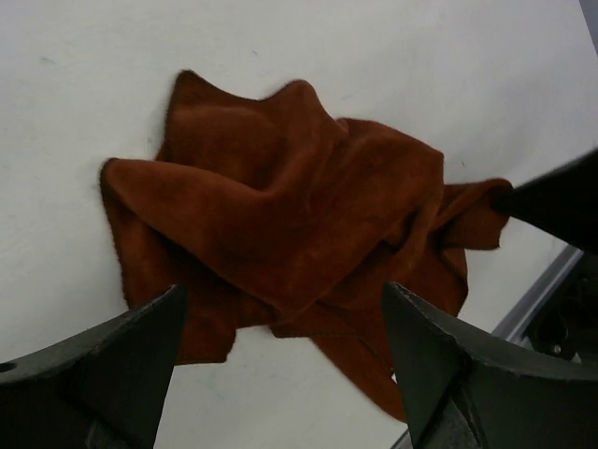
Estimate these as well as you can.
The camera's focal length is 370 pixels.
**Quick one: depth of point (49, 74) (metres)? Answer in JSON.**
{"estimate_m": 0.211}

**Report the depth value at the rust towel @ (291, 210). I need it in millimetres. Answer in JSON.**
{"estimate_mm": 238}

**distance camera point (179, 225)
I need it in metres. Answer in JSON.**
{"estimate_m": 0.216}

